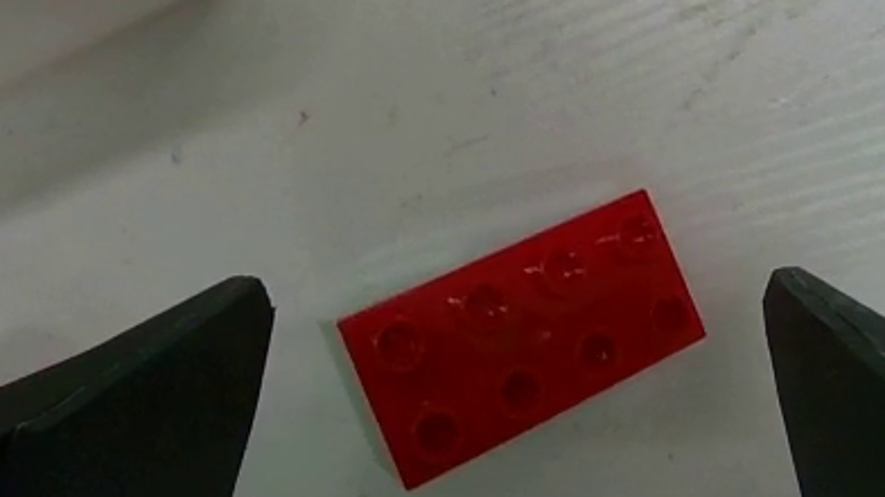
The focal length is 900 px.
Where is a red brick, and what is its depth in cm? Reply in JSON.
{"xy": [520, 367], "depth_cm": 15.5}
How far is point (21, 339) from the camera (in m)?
0.215
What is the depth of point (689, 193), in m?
0.188
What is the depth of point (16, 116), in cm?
21.2
